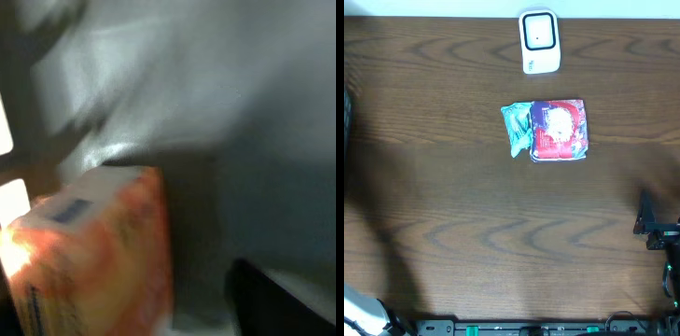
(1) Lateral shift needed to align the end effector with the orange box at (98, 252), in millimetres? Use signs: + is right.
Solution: -8
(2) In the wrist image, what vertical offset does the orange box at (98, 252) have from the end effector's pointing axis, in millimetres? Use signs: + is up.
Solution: 25
